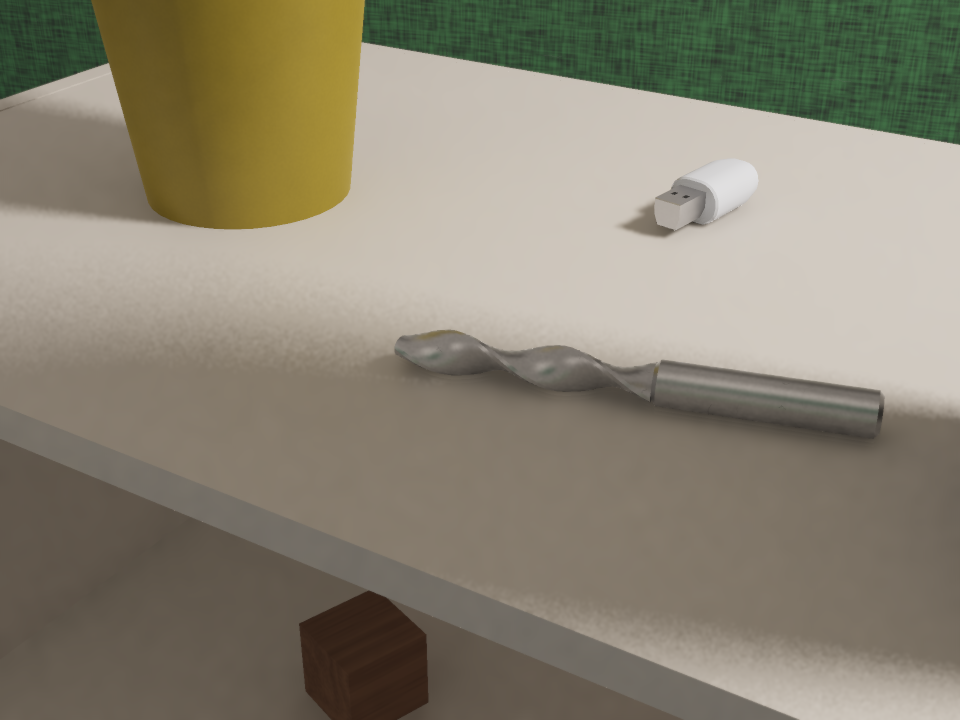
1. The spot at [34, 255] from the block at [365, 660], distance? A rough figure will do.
Approximately 19 centimeters.
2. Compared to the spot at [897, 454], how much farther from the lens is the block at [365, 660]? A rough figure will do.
By about 19 centimeters.
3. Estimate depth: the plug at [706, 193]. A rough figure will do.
I'd say 33 centimeters.
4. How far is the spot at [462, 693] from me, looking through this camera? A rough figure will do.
About 46 centimeters from the camera.
